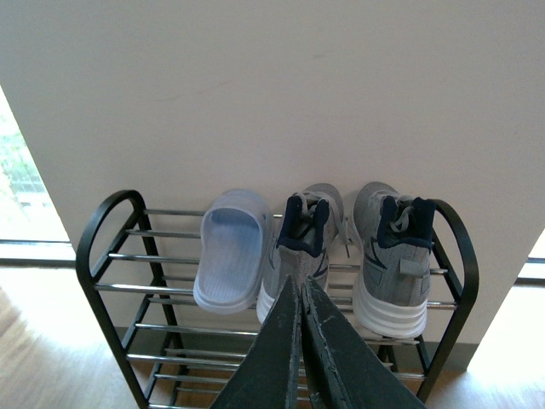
est. distance the surface at x=14, y=98 to the surface at x=419, y=114 (centimetres) = 60.2
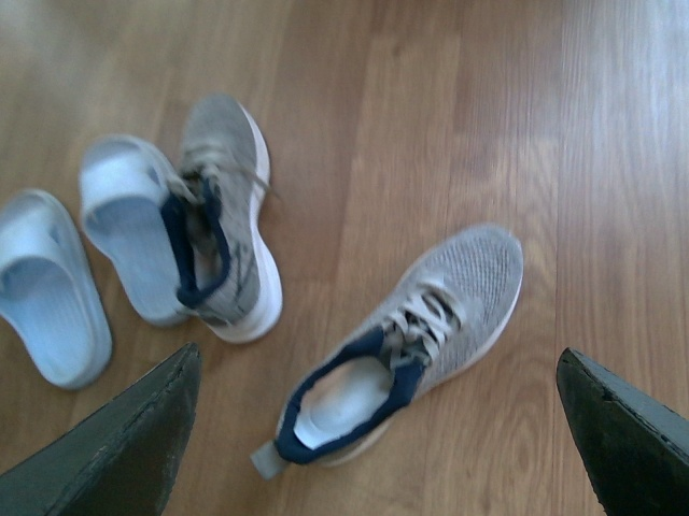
est. distance the surface at x=131, y=112 to the surface at x=599, y=369 (centimetres) = 58.5
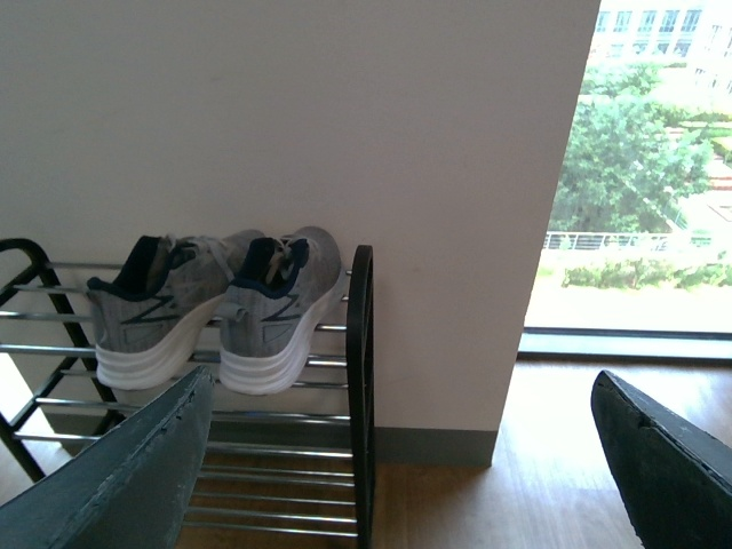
est. distance the surface at x=418, y=79 to the surface at x=543, y=528 (centimetres) = 78.2
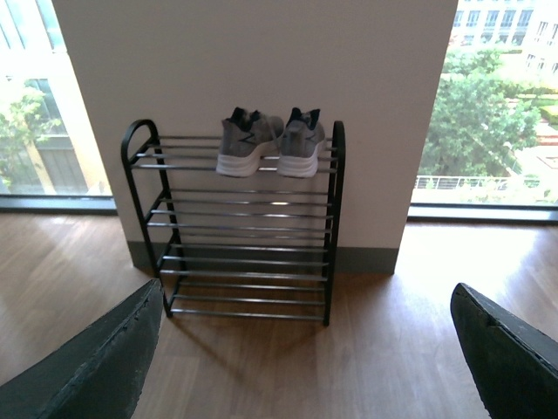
est. distance the surface at x=130, y=237 to the surface at x=309, y=370 (centimetres) = 63.5
